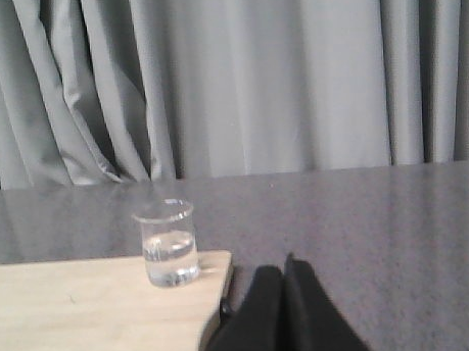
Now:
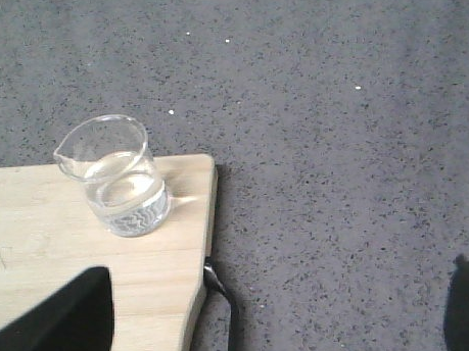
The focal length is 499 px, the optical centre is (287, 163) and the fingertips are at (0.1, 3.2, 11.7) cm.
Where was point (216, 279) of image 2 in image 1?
[228, 311]
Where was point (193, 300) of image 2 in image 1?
[211, 315]
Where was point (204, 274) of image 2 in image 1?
[220, 306]
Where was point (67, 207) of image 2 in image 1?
[124, 276]
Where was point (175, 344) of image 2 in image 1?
[196, 333]
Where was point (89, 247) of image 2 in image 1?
[137, 293]
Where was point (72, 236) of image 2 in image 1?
[125, 289]
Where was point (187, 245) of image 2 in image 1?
[209, 289]
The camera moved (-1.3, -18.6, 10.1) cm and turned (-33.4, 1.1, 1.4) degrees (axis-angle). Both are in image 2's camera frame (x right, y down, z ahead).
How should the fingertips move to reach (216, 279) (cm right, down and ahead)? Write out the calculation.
In image 1: (228, 311)
Lens distortion: small
Without the rotation = (228, 311) rotated by (33.4, -1.1, -1.4) degrees = (218, 13)
Parallax in y = 13 - 279 = -266 px
Pixels from centre = 13 - 163 = -150 px
Depth = (focal length × move down - pixels from centre × move ahead) / parallax = (499 × (-18.6) - (-150) × 10.1) / (-266) = (-9281.4 - (-1515)) / (-266) = -7766.4 / (-266) = 29.2 cm
Right of the camera = (x - centre x) × depth / focal length = (216 - 287) × 29.2 / 499 = -4.2 cm
Down from the camera = (y - centre y) × depth / focal length = (279 - 163) × 29.2 / 499 = 6.8 cm
From the fingertips = (right, down, depth) - fingertips = (-4.2, 6.8, 29.2) - (0.1, 3.2, 11.7) = (-4.3, 3.6, 17.5) cm
Between the fingers? no
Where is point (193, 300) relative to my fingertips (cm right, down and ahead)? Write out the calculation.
In image 1: (211, 315)
Lens distortion: small
Without the rotation = (211, 315) rotated by (33.4, -1.1, -1.4) degrees = (201, 18)
Parallax in y = 18 - 300 = -282 px
Pixels from centre = 18 - 163 = -145 px
Depth = (focal length × move down - pixels from centre × move ahead) / parallax = (499 × (-18.6) - (-145) × 10.1) / (-282) = (-9281.4 - (-1464.5)) / (-282) = -7816.9 / (-282) = 27.7 cm
Right of the camera = (x - centre x) × depth / focal length = (193 - 287) × 27.7 / 499 = -5.2 cm
Down from the camera = (y - centre y) × depth / focal length = (300 - 163) × 27.7 / 499 = 7.6 cm
From the fingertips = (right, down, depth) - fingertips = (-5.2, 7.6, 27.7) - (0.1, 3.2, 11.7) = (-5.3, 4.4, 16.0) cm
Between the fingers? no
